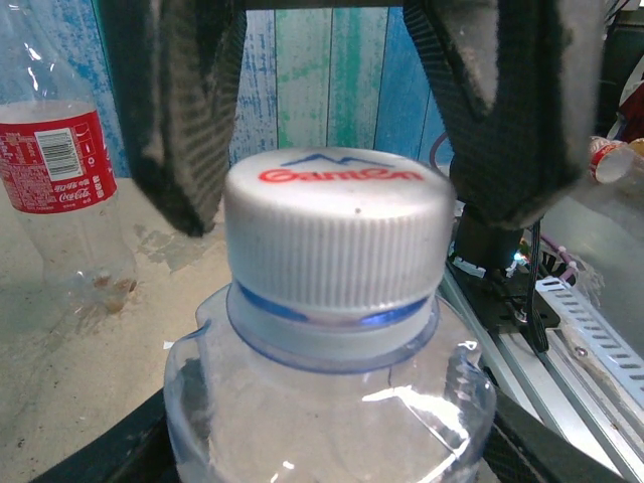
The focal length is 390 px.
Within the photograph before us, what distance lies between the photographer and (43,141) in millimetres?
252

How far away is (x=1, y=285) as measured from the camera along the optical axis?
37.0 cm

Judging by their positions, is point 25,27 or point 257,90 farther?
point 257,90

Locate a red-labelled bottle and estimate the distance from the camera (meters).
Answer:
(65, 201), 0.275 meters

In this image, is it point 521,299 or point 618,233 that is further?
point 618,233

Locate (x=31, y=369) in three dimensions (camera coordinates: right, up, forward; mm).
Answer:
(-219, -96, 291)

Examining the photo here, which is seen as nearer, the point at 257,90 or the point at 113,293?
the point at 113,293

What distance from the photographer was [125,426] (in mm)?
62

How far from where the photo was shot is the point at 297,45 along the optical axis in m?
0.571

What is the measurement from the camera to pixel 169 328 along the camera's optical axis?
0.333 meters

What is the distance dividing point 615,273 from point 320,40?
488 mm

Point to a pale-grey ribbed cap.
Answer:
[337, 236]

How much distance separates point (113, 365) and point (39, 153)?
0.160 metres

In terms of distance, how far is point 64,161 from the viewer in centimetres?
26.4

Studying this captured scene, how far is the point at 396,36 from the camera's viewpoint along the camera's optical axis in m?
0.580

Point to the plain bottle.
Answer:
(332, 403)

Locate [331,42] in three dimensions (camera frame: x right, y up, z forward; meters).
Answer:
(0.011, 0.292, 0.574)

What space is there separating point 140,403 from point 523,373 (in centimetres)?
29.0

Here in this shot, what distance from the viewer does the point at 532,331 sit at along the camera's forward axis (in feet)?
1.112

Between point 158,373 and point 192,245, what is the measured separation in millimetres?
181
